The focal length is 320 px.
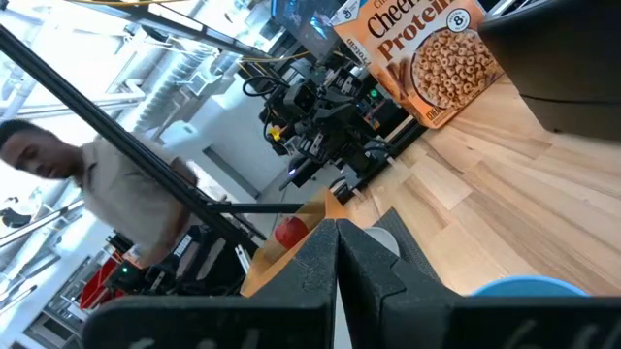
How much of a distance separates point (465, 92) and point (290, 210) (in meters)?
0.464

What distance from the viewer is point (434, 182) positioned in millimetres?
510

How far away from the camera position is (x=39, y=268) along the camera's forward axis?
386.5 centimetres

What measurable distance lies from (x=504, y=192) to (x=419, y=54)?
361 millimetres

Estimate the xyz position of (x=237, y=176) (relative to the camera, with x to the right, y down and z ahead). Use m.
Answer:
(-1.125, 0.009, 5.009)

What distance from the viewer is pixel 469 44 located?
60.7cm

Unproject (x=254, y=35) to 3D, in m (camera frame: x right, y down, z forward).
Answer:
(-0.729, -1.933, 4.287)

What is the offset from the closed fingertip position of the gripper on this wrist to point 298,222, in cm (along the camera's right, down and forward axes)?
(-3.2, 8.6, 60.5)

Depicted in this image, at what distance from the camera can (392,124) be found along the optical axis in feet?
2.864

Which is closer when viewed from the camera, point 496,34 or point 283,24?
point 496,34

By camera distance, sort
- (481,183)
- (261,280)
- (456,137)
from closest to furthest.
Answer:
1. (481,183)
2. (456,137)
3. (261,280)

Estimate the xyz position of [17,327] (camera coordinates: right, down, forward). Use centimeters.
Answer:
(-347.9, 181.2, 374.5)

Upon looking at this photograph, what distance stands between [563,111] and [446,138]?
26.8 centimetres

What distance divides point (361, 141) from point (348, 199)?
0.477ft

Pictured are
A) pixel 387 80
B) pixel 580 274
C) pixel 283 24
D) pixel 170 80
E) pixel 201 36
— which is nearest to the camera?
pixel 580 274

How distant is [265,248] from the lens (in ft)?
2.644

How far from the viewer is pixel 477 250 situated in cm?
33.7

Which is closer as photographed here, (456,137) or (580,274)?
(580,274)

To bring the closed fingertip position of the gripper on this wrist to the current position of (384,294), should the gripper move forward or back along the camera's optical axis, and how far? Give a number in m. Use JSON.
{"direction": "back", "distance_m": 0.049}

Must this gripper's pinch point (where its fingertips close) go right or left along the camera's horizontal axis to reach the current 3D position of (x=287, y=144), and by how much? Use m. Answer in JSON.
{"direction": "left", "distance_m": 0.056}

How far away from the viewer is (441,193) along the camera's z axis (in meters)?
0.469

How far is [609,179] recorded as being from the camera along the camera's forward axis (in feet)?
0.919

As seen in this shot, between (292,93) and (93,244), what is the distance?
460.3 cm

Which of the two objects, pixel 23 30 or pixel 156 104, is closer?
pixel 23 30

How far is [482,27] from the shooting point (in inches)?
13.53

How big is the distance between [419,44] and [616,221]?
1.543 ft

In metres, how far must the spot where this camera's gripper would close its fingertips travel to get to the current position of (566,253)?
0.262
